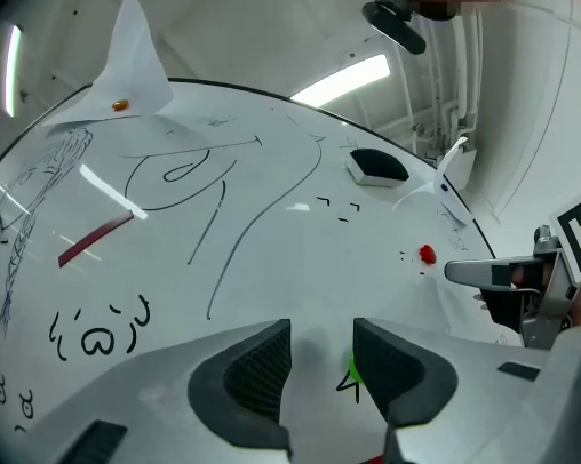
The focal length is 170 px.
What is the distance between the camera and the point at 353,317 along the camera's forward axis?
129 mm

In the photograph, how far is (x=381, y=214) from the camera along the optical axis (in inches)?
8.51

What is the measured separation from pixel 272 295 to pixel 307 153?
0.205 m

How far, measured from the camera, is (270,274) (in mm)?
133

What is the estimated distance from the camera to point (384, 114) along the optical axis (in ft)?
5.761

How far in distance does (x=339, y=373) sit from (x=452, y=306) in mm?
190

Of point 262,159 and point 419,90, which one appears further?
point 419,90

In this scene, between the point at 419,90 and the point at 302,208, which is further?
the point at 419,90

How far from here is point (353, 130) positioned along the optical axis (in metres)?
0.376

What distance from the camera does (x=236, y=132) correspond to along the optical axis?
0.746 ft

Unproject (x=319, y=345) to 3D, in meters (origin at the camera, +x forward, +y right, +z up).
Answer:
(0.111, 0.019, -0.083)

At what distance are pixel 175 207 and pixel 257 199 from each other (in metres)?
0.075

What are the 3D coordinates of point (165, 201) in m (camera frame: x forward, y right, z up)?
(0.143, -0.113, 0.027)

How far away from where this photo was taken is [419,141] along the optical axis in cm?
184.5

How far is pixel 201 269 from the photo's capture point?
0.401 feet

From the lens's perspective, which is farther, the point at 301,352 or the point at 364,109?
the point at 364,109

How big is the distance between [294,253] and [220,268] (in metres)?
0.061
